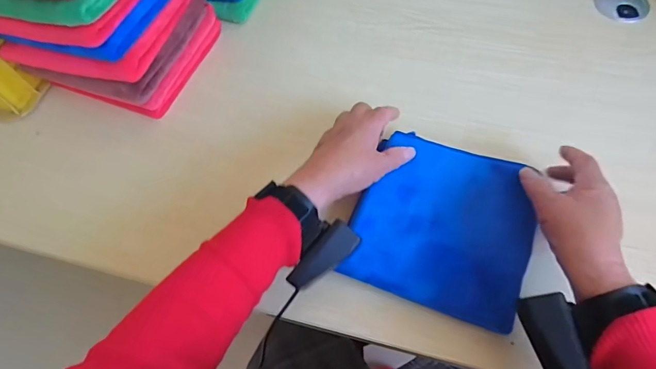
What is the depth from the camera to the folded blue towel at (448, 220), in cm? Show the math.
Opposite edges: (354, 206), (529, 259)
Physical size across the view ≈ 18.1 cm
Size in the image = √((529 - 354)² + (259 - 206)²) = 183 px
Focal length ≈ 400 px
Distance = focal length × physical size / size in the image = 400 × 18.1 / 183 = 39.6 cm
